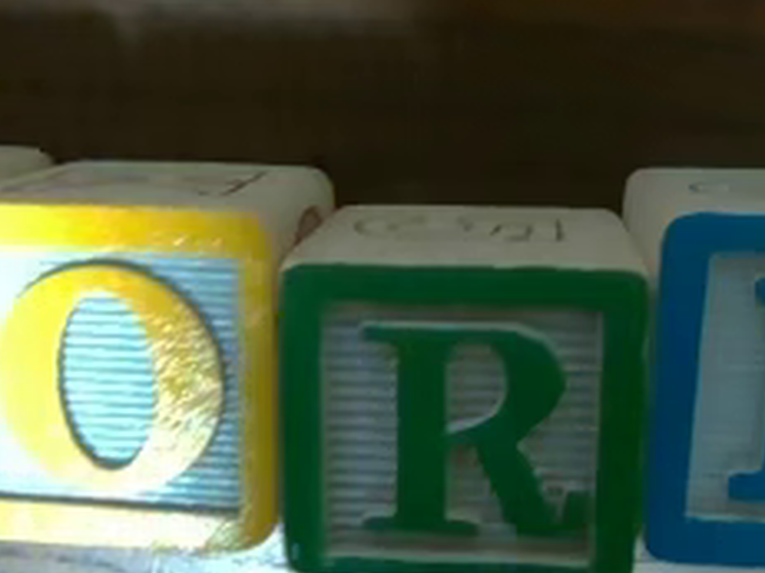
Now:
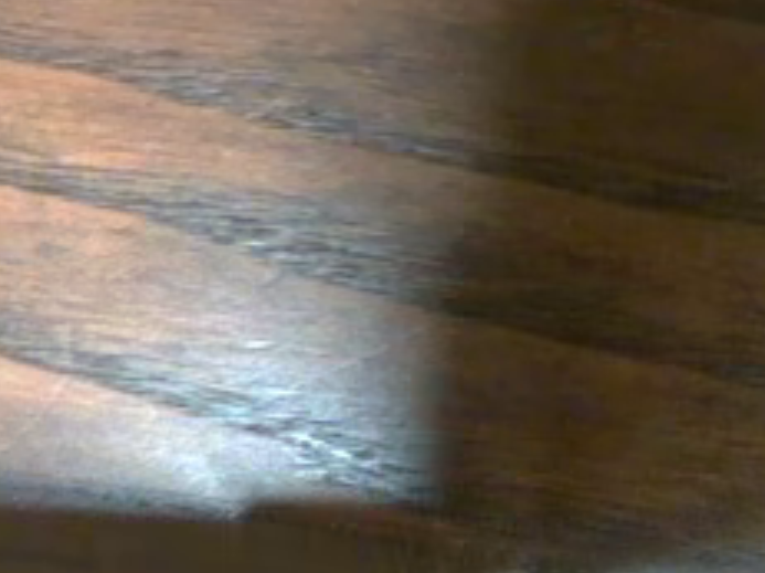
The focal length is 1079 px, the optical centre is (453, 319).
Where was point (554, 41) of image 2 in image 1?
out of view
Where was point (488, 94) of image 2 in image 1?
out of view
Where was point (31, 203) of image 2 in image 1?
out of view
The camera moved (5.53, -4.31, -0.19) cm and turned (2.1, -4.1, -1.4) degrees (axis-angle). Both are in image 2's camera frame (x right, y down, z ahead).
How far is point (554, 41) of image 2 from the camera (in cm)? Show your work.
In image 1: out of view, so can't triangulate
Depth by eye ≈ 9.6 cm
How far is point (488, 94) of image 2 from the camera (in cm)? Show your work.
In image 1: out of view, so can't triangulate
Depth by eye ≈ 9.8 cm
